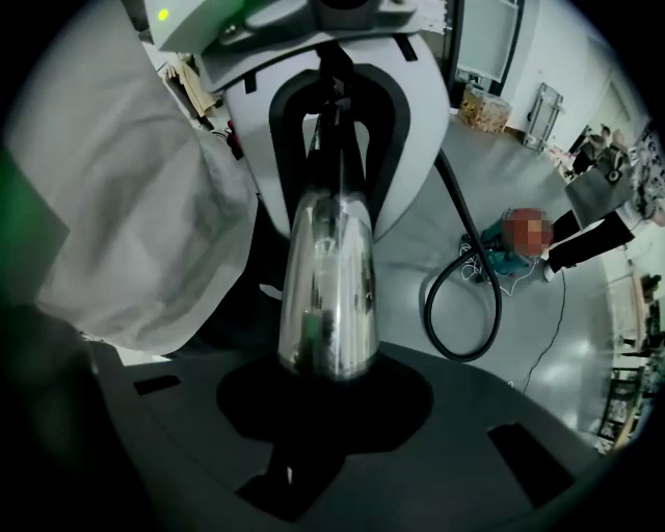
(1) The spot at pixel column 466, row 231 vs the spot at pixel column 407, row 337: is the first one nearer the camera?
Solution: No
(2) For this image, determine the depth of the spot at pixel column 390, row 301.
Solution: 83.7 cm
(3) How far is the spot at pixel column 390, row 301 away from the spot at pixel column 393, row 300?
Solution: 1.9 cm
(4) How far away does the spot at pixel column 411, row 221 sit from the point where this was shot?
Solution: 98.0 cm
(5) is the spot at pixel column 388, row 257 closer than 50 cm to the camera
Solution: No
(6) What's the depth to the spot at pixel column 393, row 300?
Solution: 83.5 cm
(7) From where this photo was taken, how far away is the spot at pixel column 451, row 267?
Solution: 73.0 cm
